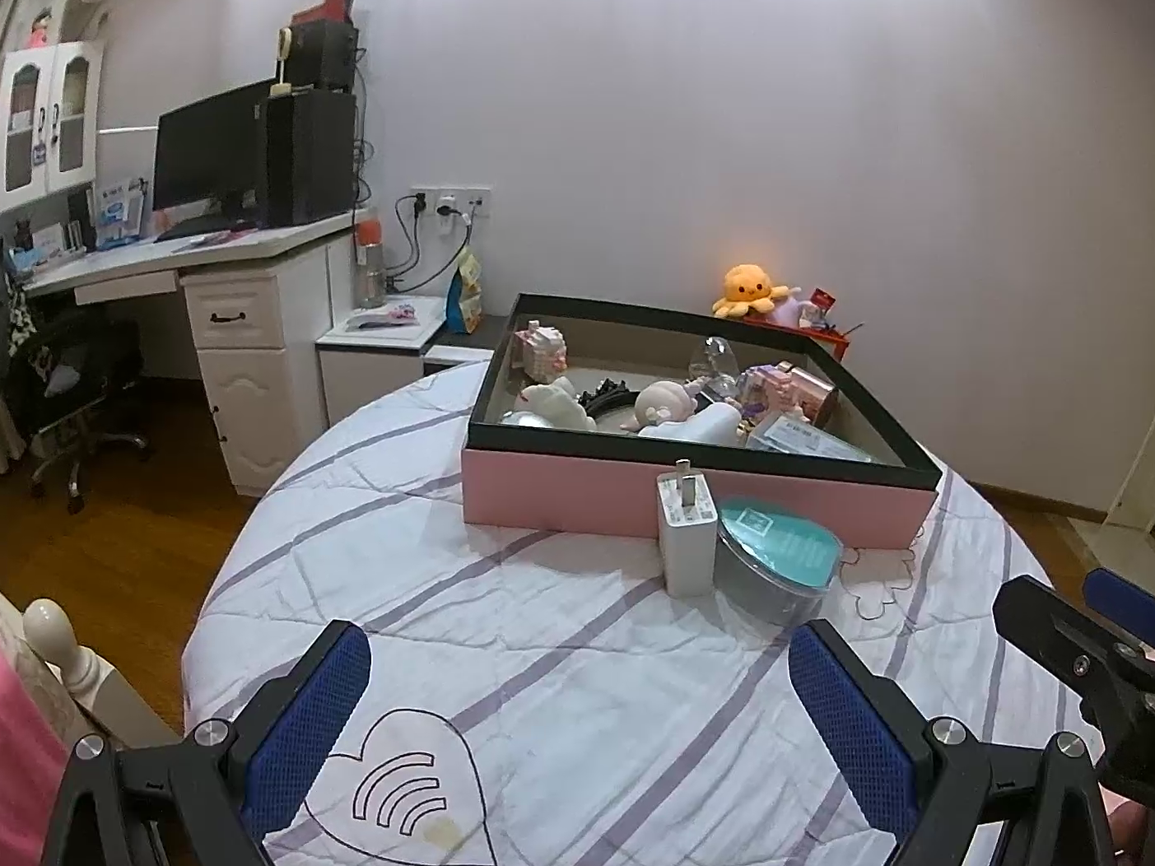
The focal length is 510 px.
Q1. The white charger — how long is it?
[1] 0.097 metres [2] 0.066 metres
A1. 2

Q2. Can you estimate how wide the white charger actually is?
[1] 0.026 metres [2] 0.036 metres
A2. 1

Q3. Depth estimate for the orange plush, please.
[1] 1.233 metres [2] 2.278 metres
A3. 1

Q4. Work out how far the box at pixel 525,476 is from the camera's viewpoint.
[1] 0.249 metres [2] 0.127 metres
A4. 1

